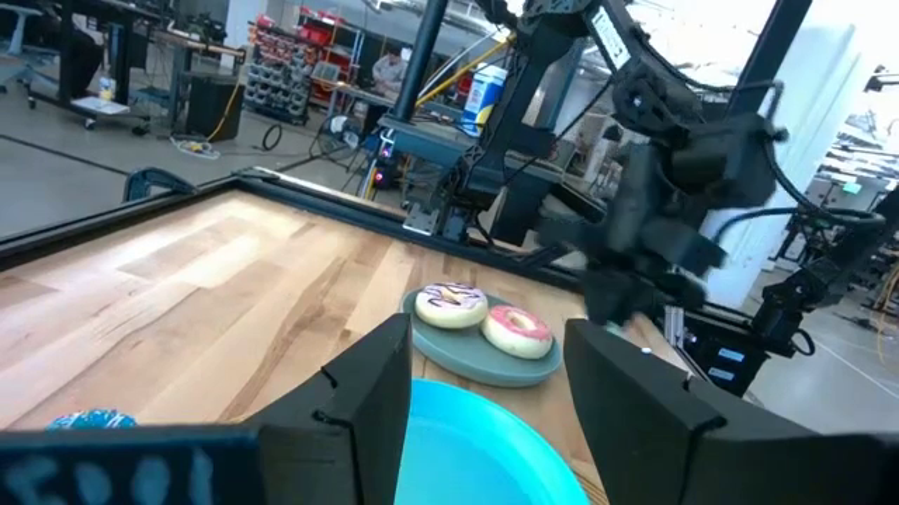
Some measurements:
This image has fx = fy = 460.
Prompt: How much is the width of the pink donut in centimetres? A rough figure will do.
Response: ~7 centimetres

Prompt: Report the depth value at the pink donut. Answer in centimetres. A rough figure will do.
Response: ~48 centimetres

